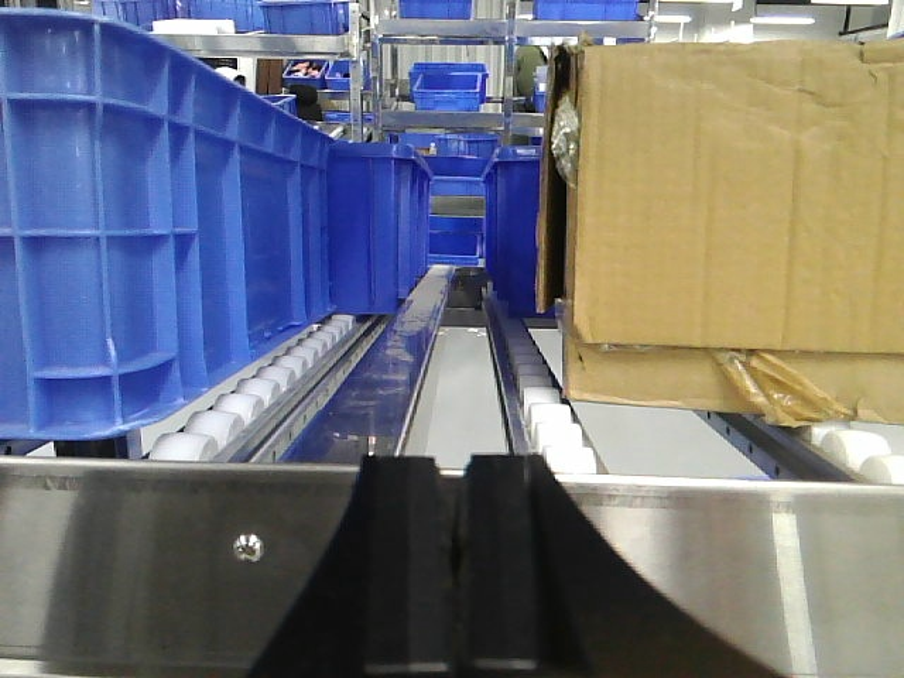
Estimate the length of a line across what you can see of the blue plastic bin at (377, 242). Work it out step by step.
Actual size ≈ 17.0 cm
Endpoints: (375, 312), (380, 144)
Size in the image = √((380 − 375)² + (312 − 144)²) = 168 px
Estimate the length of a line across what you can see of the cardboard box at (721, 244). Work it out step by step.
Actual size ≈ 19.1 cm
Endpoints: (721, 45), (721, 410)
Size in the image = 410 − 45 = 365 px
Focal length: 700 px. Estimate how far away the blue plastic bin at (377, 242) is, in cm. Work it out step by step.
Distance = focal length × actual size ÷ size in the image = 700 × 17.0 ÷ 168 = 70.8 cm
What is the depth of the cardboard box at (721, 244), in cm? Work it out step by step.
Distance = focal length × actual size ÷ size in the image = 700 × 19.1 ÷ 365 = 36.6 cm
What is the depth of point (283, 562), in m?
0.232
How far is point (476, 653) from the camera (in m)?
0.074
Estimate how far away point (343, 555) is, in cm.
8.7
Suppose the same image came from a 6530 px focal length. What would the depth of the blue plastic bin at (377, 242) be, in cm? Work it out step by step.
Distance = focal length × actual size ÷ size in the image = 6530 × 17.0 ÷ 168 = 660.8 cm
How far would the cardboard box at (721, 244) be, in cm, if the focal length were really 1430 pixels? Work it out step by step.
Distance = focal length × actual size ÷ size in the image = 1430 × 19.1 ÷ 365 = 74.8 cm
